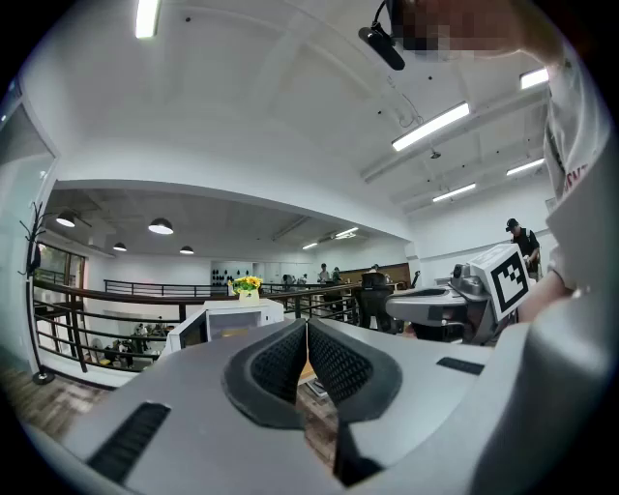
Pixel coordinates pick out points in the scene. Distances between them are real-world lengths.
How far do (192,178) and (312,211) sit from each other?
4.978ft

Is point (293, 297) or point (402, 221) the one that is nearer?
point (293, 297)

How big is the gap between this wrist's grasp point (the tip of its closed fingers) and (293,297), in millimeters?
1645

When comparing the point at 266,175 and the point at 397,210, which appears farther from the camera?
the point at 397,210

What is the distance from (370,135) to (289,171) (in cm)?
175.0

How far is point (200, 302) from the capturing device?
1.081 meters

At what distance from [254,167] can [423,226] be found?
5.105 meters

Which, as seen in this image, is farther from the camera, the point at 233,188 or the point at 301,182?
the point at 301,182

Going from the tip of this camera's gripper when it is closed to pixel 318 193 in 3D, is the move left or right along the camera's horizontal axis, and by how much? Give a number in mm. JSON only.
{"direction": "right", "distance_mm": 131}

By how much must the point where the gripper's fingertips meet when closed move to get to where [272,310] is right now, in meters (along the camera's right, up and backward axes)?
(-0.212, -0.298, -0.639)

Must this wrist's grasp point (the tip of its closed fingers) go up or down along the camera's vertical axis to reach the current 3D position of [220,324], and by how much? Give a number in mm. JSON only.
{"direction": "down", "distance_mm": 401}

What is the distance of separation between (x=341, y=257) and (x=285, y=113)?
5.012 metres

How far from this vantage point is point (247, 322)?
0.807m

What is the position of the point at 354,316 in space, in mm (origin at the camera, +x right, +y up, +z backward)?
(834, -1301, -2504)

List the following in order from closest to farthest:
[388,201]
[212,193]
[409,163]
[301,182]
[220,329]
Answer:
[220,329] → [212,193] → [301,182] → [409,163] → [388,201]

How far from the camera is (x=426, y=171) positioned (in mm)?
2796

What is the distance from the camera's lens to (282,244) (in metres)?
5.738

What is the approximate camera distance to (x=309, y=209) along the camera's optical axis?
1971 millimetres

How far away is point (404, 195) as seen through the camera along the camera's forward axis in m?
3.820

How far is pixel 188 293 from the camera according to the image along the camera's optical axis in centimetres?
449.2

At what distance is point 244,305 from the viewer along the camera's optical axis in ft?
2.293

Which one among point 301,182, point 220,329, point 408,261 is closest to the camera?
point 220,329

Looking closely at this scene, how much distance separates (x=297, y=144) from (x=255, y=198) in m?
1.357

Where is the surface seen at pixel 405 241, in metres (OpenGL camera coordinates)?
(3.054, 0.181, -4.155)

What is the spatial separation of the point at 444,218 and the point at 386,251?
7.580 feet

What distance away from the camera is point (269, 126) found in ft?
6.204

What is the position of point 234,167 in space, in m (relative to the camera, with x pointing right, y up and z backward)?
(-0.877, 0.927, -1.475)
